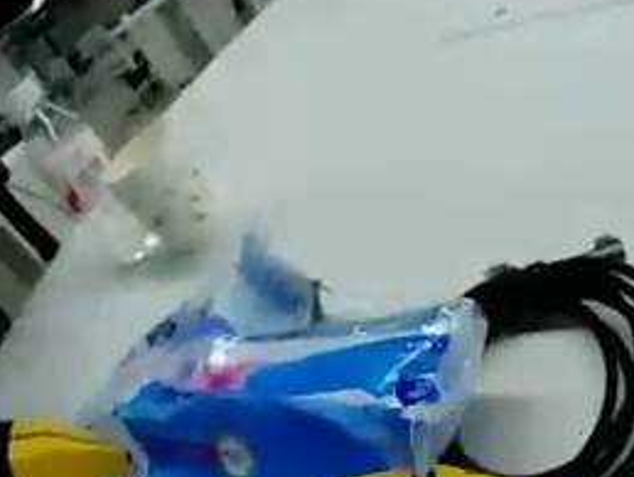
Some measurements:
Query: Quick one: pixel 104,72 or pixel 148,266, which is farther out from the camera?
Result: pixel 104,72
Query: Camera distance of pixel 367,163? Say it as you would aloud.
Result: three hundred forty-eight millimetres
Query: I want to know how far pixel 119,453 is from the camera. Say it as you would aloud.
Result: one hundred seventy-one millimetres
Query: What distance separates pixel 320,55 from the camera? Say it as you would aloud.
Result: five hundred sixty-three millimetres
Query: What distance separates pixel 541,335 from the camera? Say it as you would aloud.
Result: one hundred ninety millimetres
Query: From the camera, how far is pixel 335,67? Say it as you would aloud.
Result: five hundred thirteen millimetres
